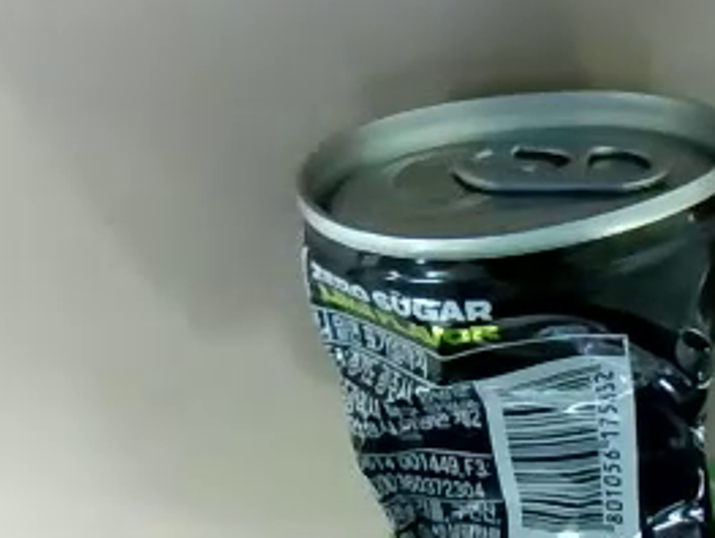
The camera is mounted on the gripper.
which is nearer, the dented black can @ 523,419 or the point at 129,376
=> The dented black can @ 523,419
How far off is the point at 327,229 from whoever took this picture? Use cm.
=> 10.3 cm
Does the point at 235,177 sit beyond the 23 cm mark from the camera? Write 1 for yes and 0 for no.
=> 0
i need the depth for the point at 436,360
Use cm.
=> 9.9 cm
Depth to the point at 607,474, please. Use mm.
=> 100 mm
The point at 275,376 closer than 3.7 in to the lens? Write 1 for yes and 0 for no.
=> 0
